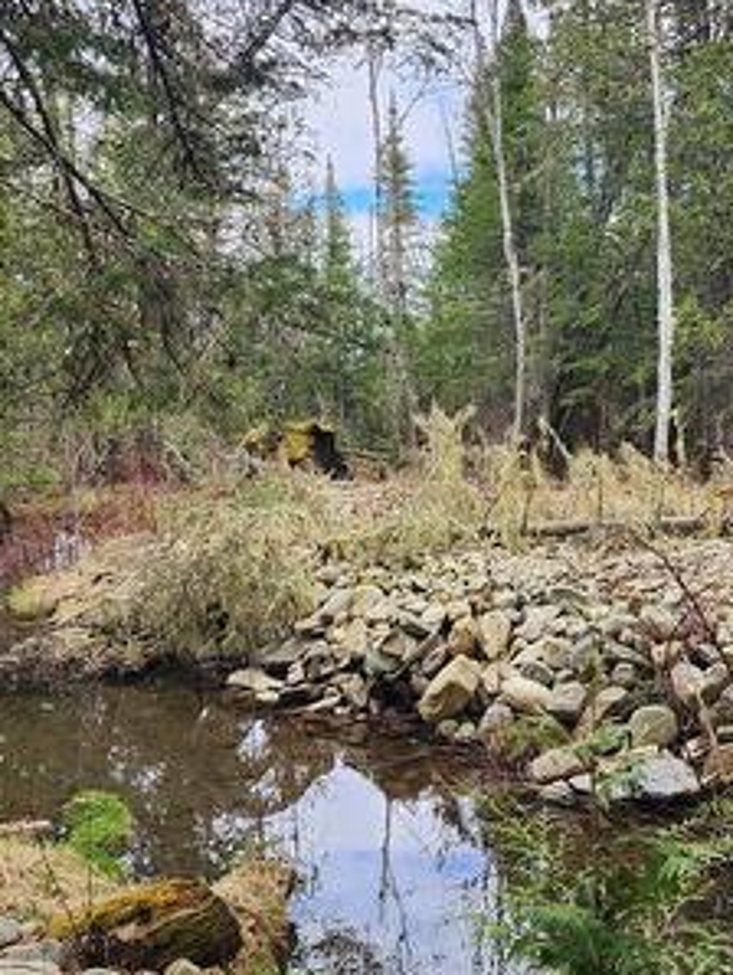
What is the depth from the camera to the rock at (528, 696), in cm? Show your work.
Edge pixels: (499, 685), (550, 704)
Physical span parallel to the image plane ≈ 35.5 cm
Span in pixels = √((550 − 499)² + (704 − 685)²) = 54 px
Focal length ≈ 950 px
Depth = focal length × physical span ÷ span in pixels = 950 × 35.5 ÷ 54 = 624.5 cm
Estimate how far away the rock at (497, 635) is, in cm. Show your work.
Edge pixels: (495, 610), (495, 660)
Physical span parallel to the image plane ≈ 37.6 cm
Span in pixels = 660 − 610 = 50 px
Depth = focal length × physical span ÷ span in pixels = 950 × 37.6 ÷ 50 = 714.4 cm
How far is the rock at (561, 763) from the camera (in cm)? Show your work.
Edge pixels: (527, 773), (587, 758)
Physical span parallel to the image plane ≈ 34.7 cm
Span in pixels = √((587 − 527)² + (773 − 758)²) = 62 px
Depth = focal length × physical span ÷ span in pixels = 950 × 34.7 ÷ 62 = 531.7 cm
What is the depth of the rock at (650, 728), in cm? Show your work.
Edge pixels: (627, 726), (679, 726)
Physical span parallel to the image plane ≈ 29.6 cm
Span in pixels = 679 − 627 = 52 px
Depth = focal length × physical span ÷ span in pixels = 950 × 29.6 ÷ 52 = 540.8 cm
